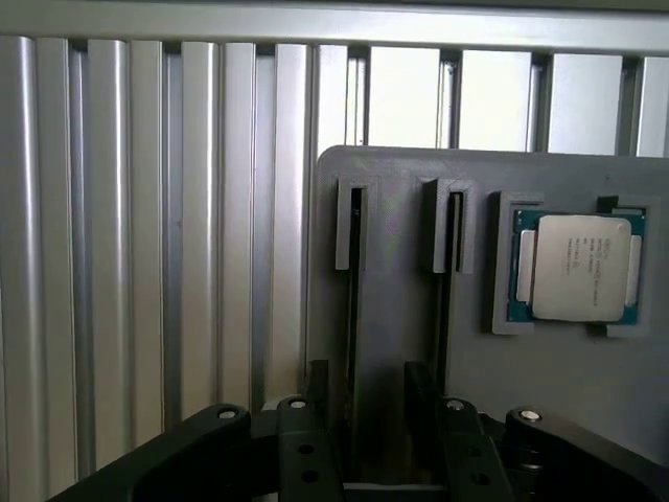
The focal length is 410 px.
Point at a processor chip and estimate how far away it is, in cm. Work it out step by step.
Position in the image: (581, 260)
Endpoints: (577, 321), (585, 215)
Span in pixels = sqrt((585 - 577)**2 + (321 - 215)**2) = 106 px
Real span ~ 4.2 cm
Depth = focal length * real span / span in pixels = 410 * 4.2 / 106 = 16.2 cm
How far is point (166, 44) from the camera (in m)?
0.179
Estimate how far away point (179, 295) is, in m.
0.186
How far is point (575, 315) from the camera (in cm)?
16.3
